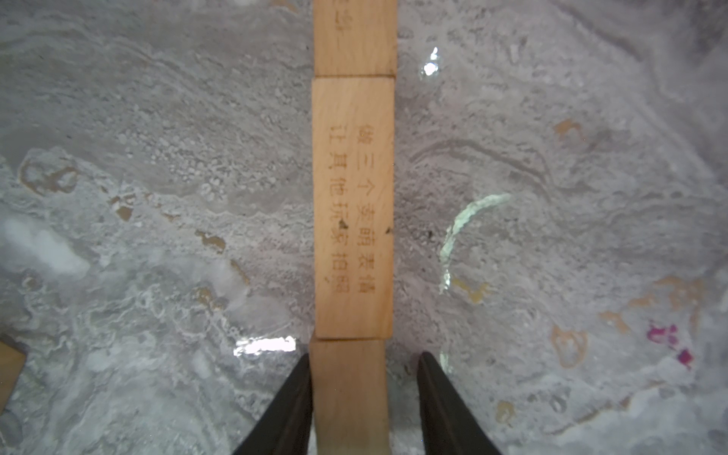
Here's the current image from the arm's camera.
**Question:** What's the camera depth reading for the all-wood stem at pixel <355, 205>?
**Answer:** The camera depth at the all-wood stem at pixel <355, 205> is 8 cm.

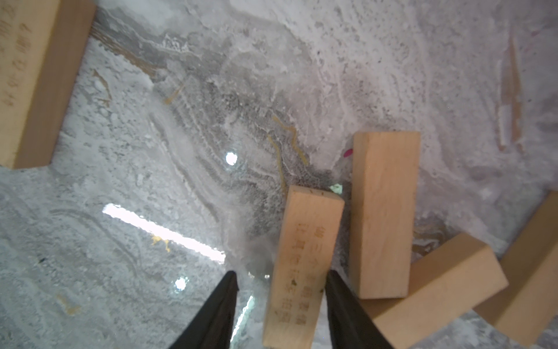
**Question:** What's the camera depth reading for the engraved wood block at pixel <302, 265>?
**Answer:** The camera depth at the engraved wood block at pixel <302, 265> is 9 cm.

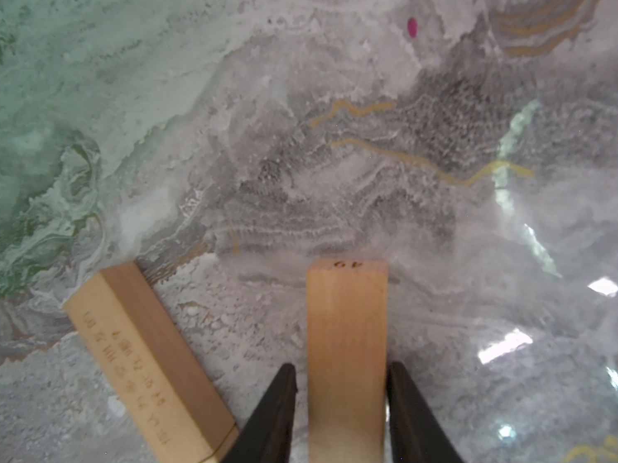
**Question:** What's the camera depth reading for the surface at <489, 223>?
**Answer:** The camera depth at the surface at <489, 223> is 8 cm.

